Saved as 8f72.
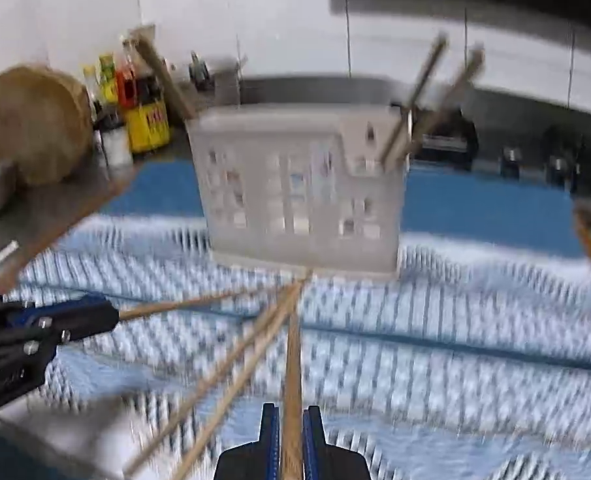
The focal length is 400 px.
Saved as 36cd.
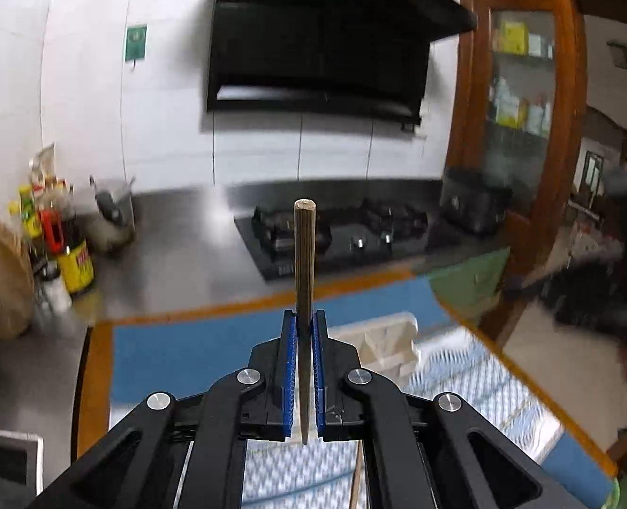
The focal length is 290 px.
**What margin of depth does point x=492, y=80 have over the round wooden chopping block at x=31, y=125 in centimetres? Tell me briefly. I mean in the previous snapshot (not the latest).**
Approximately 25.6 centimetres.

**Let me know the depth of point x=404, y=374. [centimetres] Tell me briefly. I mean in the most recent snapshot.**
Roughly 34.4 centimetres.

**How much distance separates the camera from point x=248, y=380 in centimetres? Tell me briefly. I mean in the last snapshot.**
Maybe 7.6 centimetres.

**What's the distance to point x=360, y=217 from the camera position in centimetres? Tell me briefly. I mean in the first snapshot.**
Roughly 33.5 centimetres.

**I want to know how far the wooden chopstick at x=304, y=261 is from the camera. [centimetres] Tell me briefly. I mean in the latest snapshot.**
Looks like 9.8 centimetres.

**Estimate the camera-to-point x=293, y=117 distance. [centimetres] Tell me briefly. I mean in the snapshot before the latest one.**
It's 36.4 centimetres away.

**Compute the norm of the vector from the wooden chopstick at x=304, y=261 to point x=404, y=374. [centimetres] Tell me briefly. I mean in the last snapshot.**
Approximately 31.4 centimetres.

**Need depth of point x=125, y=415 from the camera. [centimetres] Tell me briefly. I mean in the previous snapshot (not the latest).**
24.5 centimetres from the camera.

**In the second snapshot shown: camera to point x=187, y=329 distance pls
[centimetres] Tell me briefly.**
Around 48.0 centimetres.

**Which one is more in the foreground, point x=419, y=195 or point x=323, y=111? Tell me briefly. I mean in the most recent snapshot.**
Point x=323, y=111 is closer to the camera.

